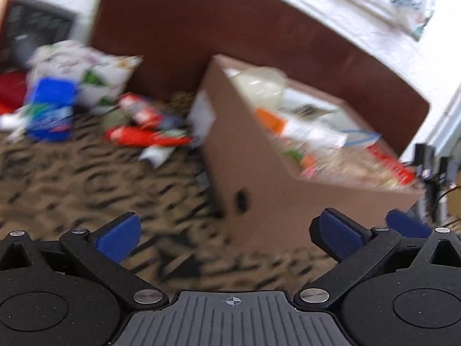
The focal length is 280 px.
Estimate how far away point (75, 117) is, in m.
0.337
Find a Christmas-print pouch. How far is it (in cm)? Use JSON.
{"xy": [87, 74], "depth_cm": 31.4}
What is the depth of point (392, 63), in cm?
58.2
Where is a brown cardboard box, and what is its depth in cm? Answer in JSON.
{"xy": [258, 192], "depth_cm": 26.5}
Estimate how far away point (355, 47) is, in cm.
49.1
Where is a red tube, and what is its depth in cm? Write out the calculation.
Location: (148, 137)
Opposite edges: (105, 133), (188, 143)
Size in pixels = sqrt((188 - 105)^2 + (143 - 133)^2) = 84 px
Actual size: about 10.5 cm
Distance from the camera = focal length * actual size / size in pixels = 280 * 10.5 / 84 = 35.0 cm
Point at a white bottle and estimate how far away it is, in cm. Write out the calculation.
Location: (155, 154)
Opposite edges: (146, 147), (167, 159)
Size in pixels = sqrt((167 - 146)^2 + (159 - 147)^2) = 24 px
Actual size: about 3.0 cm
Distance from the camera = focal length * actual size / size in pixels = 280 * 3.0 / 24 = 35.0 cm
